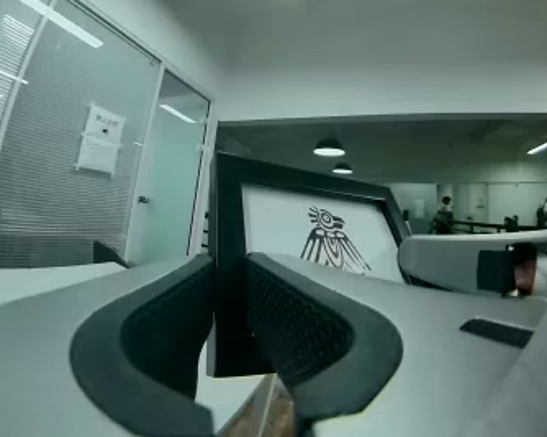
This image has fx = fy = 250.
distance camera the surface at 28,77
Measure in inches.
36.1 inches
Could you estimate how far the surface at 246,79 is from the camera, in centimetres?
289.6 centimetres
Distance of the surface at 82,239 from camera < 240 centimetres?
yes
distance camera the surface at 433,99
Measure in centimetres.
226.3 centimetres
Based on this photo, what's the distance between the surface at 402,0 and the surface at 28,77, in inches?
154.5 inches
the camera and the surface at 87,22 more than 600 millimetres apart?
yes
